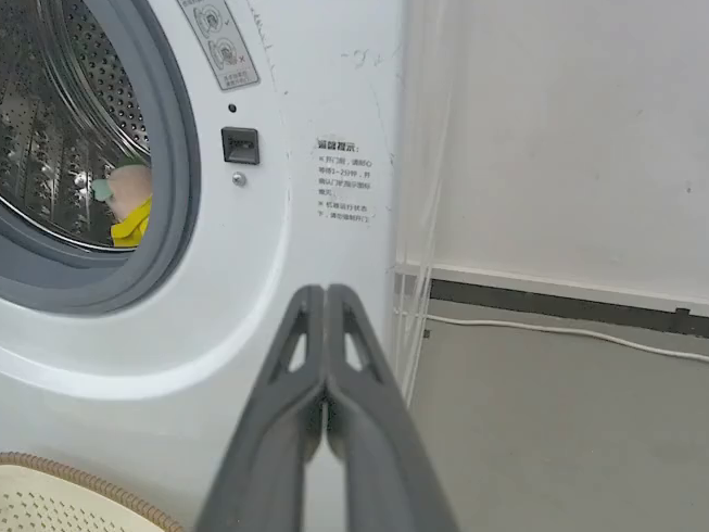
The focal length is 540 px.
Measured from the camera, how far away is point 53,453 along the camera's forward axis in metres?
0.542

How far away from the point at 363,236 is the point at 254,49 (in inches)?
4.63

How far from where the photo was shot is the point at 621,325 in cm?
90.0

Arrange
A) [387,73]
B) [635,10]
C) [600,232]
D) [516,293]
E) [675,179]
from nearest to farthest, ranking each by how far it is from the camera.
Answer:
1. [387,73]
2. [635,10]
3. [675,179]
4. [600,232]
5. [516,293]

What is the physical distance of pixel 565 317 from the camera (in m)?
0.921

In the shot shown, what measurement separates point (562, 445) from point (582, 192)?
1.195 feet

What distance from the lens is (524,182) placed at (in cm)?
83.3

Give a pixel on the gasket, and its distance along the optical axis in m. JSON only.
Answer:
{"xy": [172, 205], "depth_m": 0.351}

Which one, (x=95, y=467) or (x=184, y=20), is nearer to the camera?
(x=184, y=20)

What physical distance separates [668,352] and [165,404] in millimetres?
764

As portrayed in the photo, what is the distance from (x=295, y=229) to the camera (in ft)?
1.032

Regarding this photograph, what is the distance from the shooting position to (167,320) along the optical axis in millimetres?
414

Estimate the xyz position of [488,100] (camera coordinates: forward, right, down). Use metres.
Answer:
(0.786, 0.190, -0.239)

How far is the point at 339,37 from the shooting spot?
9.92 inches

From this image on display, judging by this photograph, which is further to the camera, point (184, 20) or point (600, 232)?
point (600, 232)

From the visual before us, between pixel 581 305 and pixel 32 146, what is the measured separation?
2.697 ft

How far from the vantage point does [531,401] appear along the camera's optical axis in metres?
0.786

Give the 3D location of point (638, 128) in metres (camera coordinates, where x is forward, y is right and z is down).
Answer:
(0.754, 0.385, -0.187)
